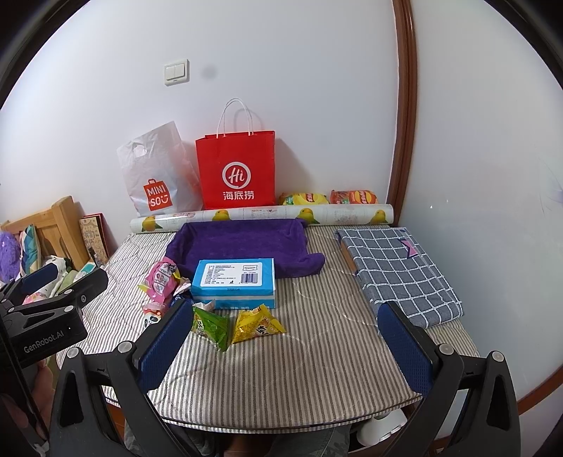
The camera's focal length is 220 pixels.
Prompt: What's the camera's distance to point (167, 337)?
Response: about 77 millimetres

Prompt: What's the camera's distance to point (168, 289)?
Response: about 339 millimetres

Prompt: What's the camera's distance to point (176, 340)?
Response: about 84 millimetres

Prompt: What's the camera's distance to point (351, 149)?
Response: about 703 millimetres

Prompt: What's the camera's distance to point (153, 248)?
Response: about 549 millimetres

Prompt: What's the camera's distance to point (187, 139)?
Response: about 625 millimetres

